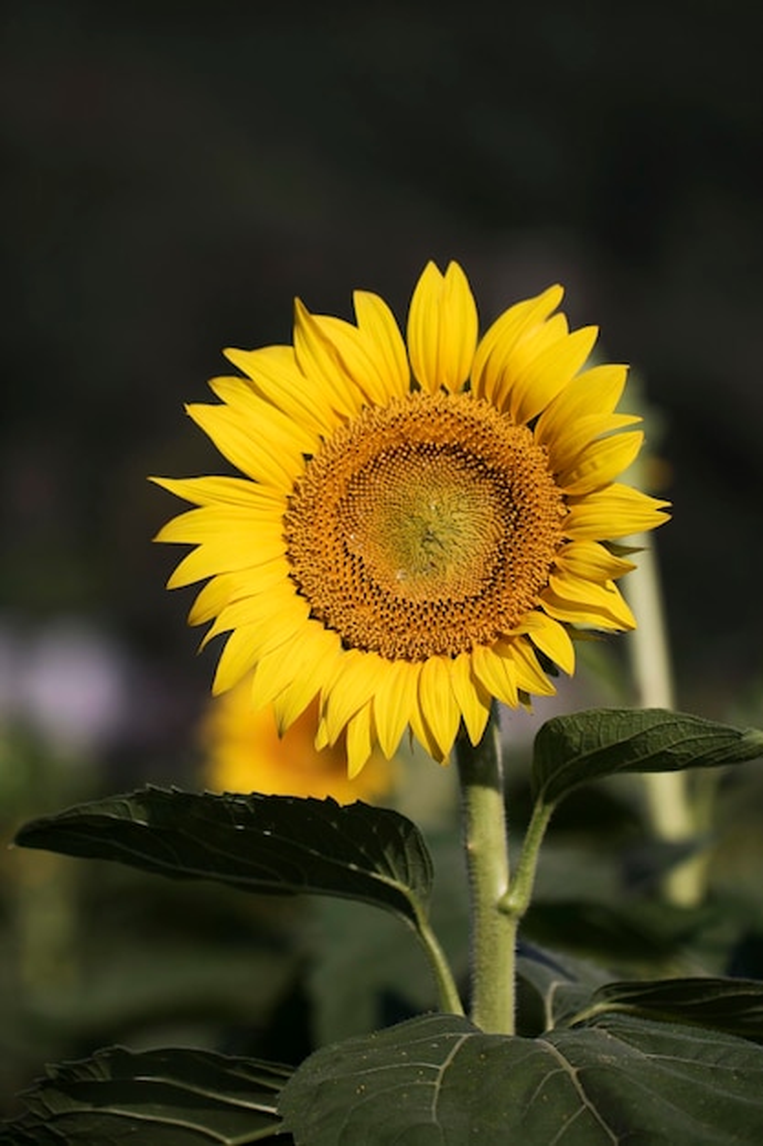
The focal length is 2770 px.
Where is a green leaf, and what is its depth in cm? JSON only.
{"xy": [251, 843], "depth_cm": 88.4}
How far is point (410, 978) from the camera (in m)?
1.23
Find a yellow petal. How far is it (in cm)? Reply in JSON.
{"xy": [441, 328], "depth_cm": 92.8}
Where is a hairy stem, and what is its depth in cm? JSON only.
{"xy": [489, 883], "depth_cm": 89.4}
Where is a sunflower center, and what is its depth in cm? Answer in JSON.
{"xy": [425, 526], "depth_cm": 95.4}
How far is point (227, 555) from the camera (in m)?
0.93
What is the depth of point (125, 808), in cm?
87.0
